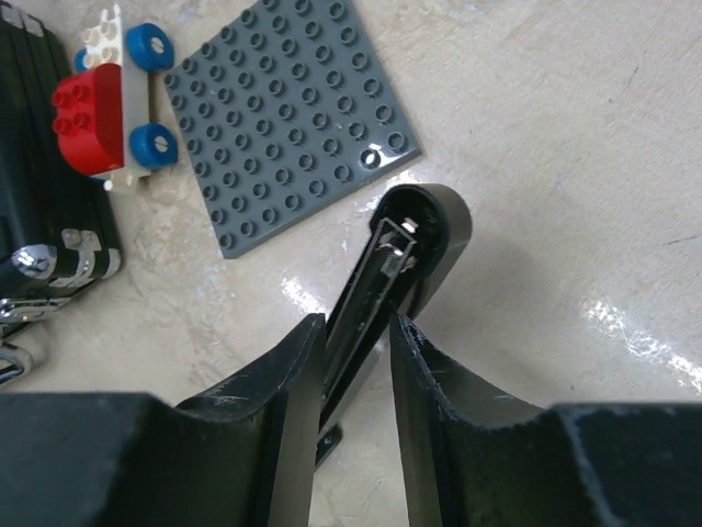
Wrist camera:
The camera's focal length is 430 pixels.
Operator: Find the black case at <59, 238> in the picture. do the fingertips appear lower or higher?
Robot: lower
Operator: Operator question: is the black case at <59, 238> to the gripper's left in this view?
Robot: yes
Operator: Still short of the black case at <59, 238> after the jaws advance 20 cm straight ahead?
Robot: no
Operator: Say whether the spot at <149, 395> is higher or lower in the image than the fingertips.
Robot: lower
